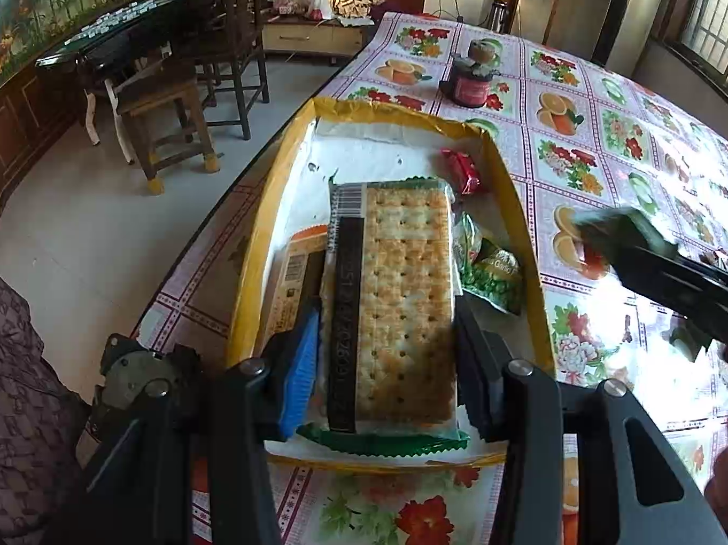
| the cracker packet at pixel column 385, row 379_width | 44 mm |
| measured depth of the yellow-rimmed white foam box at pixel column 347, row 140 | 324 mm |
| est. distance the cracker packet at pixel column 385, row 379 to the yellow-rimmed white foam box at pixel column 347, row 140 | 267 mm |
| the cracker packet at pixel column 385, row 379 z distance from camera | 95 mm |
